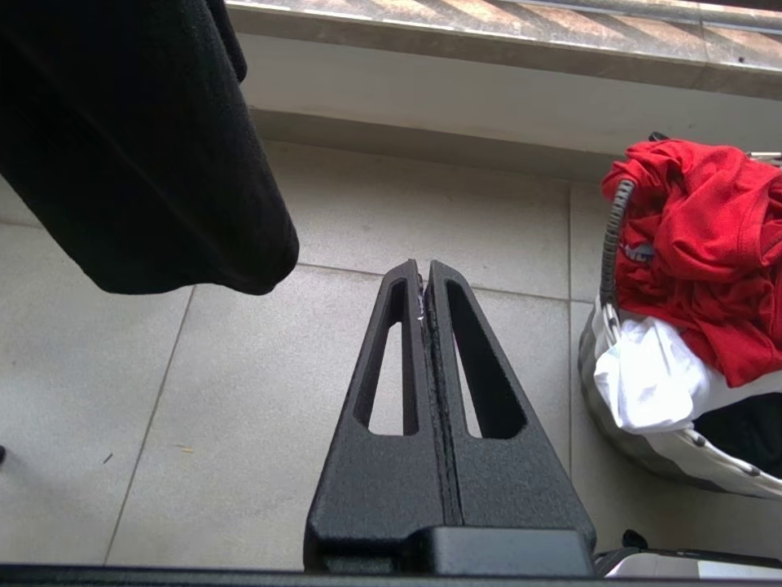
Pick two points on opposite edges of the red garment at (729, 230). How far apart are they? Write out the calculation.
Actual size ≈ 16.1 cm
Endpoints: (683, 327), (762, 163)
Apparent size = √((762 - 683)² + (327 - 163)²) = 182 px
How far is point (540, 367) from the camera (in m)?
0.810
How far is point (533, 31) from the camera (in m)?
0.704
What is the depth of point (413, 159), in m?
0.951
